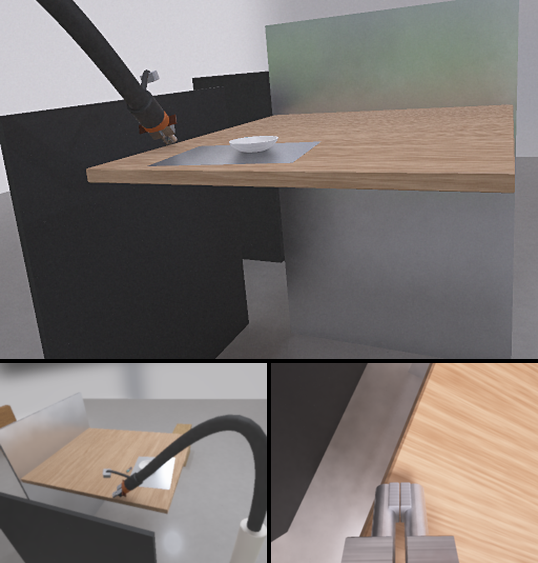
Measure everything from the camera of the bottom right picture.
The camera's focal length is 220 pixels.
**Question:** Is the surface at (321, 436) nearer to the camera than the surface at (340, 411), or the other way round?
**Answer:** The surface at (321, 436)

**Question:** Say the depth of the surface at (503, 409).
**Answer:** 187 millimetres

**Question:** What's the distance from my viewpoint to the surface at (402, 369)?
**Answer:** 1138 millimetres

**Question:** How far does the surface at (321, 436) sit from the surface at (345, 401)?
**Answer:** 239 millimetres

